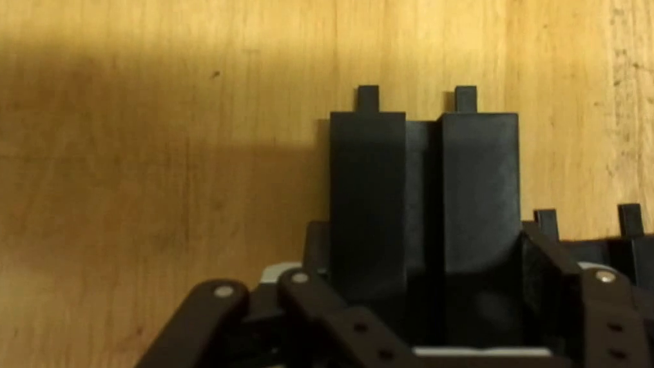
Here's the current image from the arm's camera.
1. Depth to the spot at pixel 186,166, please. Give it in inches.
6.4
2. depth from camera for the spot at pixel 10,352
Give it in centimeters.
15.5
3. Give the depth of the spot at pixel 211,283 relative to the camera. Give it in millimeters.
115
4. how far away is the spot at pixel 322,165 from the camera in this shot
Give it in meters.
0.168
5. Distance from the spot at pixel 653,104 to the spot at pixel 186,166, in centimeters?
18.1
